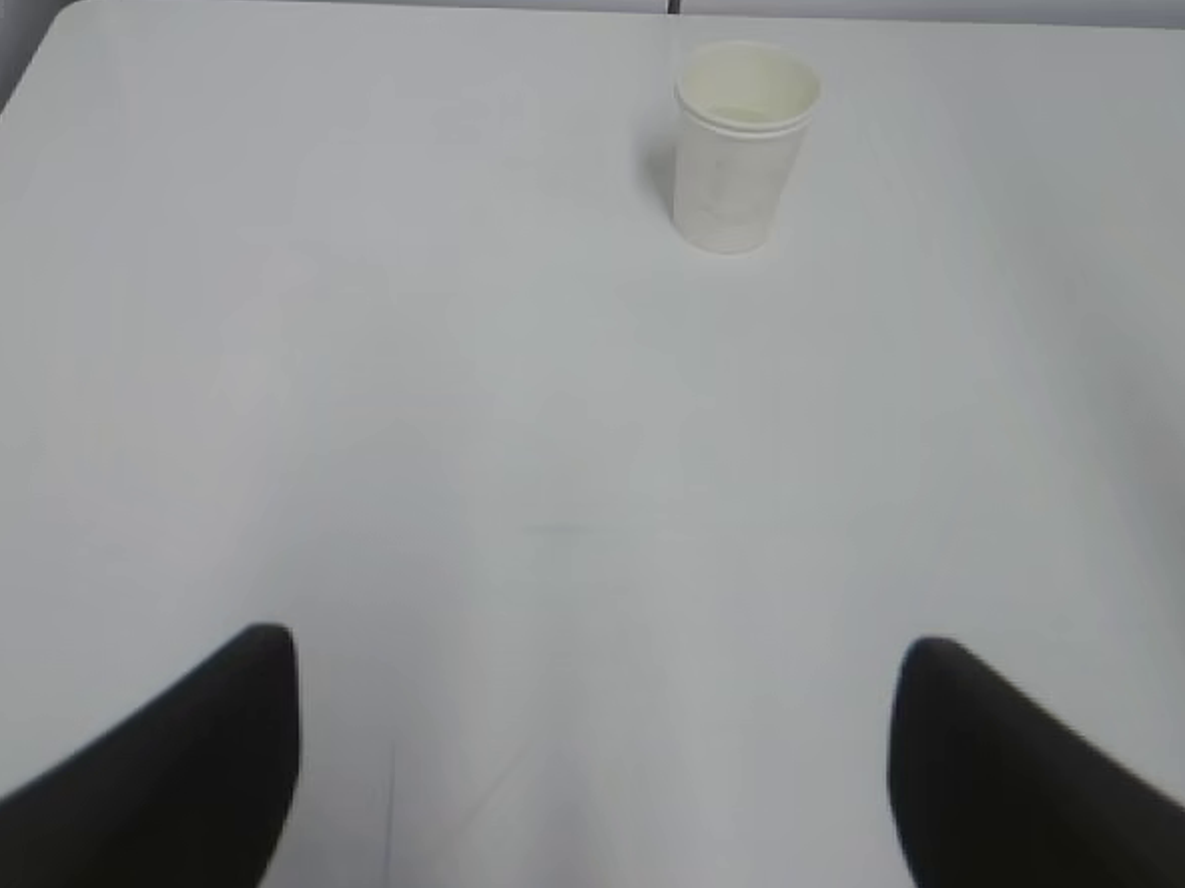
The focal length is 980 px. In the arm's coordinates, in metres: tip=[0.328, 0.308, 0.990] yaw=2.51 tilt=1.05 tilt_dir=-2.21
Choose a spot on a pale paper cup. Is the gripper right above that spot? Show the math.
Pale paper cup: at (742, 147)
Where the gripper would land: below the picture
Error right in the picture ≈ 0.069 m
Error up in the picture ≈ 0.331 m
Picture right, in the arm's axes = (cos(yaw), sin(yaw)) = (cos(2.51), sin(2.51)) = (-0.807, 0.590)
Picture up, in the arm's axes = (-sin(yaw), cos(yaw)) = (-0.590, -0.807)
Move = error right × picture right + error up × picture up = 0.069 × (-0.807, 0.590) + 0.331 × (-0.590, -0.807) = (-0.251, -0.226) m
Target = tip + move = (0.328, 0.308) + (-0.251, -0.226) = (0.077, 0.082) m
Distance to move = √((-0.251)² + (-0.226)²) = 0.338 m
Lined up (within 0.02 m)? 0.338 ≥ 0.02, so no
